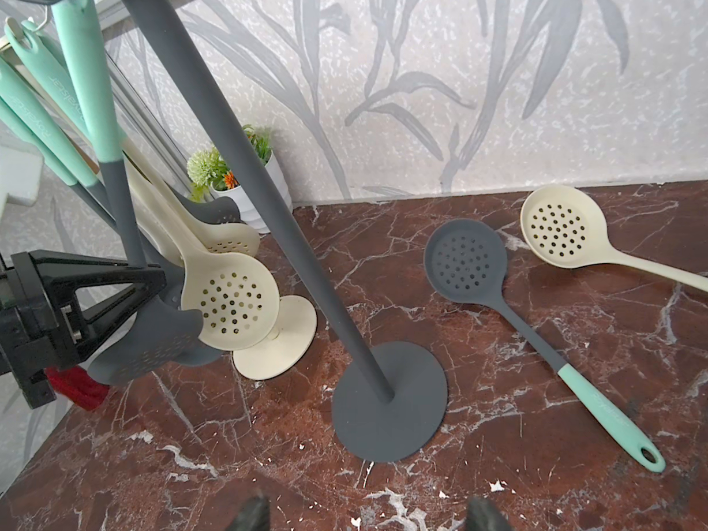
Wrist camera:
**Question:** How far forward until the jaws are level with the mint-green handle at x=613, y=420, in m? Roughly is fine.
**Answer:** ~0.20 metres.

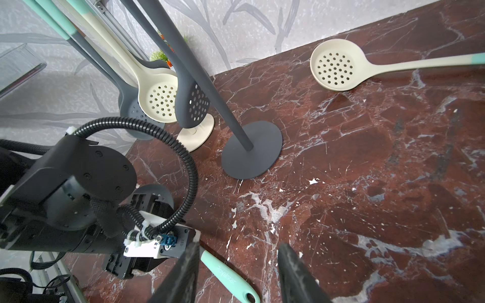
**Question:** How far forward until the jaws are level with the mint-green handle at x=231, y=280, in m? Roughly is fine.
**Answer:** ~0.07 metres.

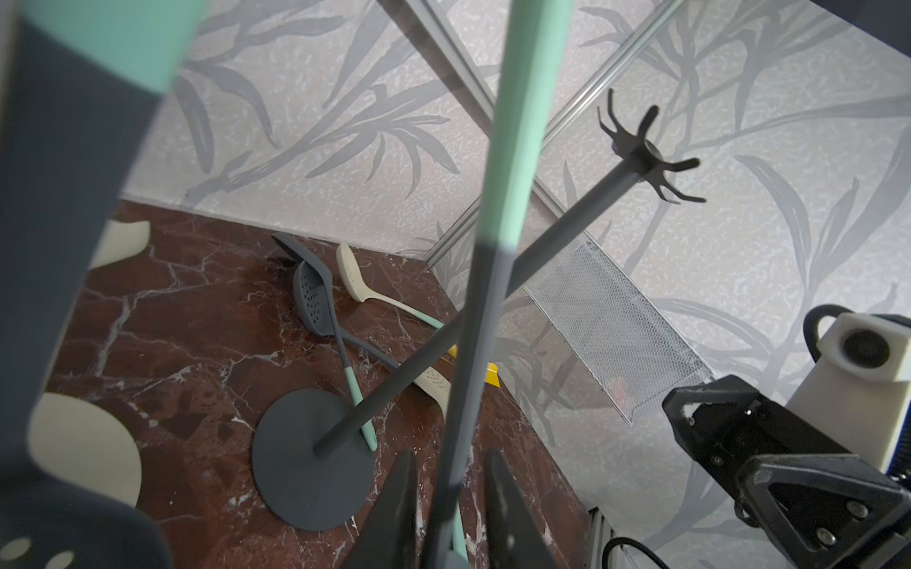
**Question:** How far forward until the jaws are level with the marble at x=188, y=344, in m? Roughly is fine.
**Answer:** ~0.20 metres.

